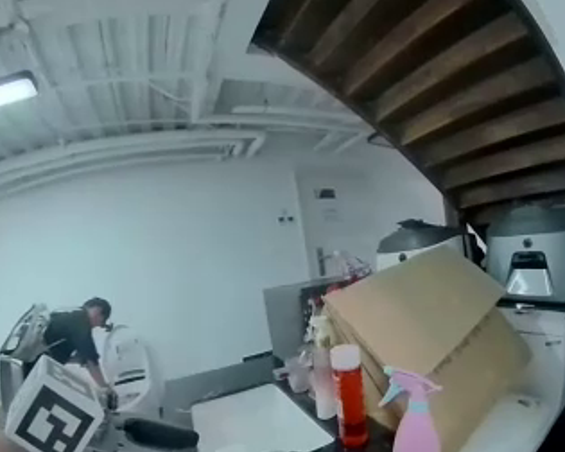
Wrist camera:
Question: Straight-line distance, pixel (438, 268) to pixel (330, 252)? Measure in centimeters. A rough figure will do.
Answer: Around 262 cm

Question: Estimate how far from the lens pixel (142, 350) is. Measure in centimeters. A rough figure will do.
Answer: Around 207 cm

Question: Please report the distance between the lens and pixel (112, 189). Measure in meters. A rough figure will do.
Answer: Around 2.48 m

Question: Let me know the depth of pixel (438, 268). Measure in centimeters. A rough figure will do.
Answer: Around 72 cm

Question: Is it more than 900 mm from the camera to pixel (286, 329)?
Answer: Yes

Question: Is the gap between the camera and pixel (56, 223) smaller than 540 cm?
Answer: Yes

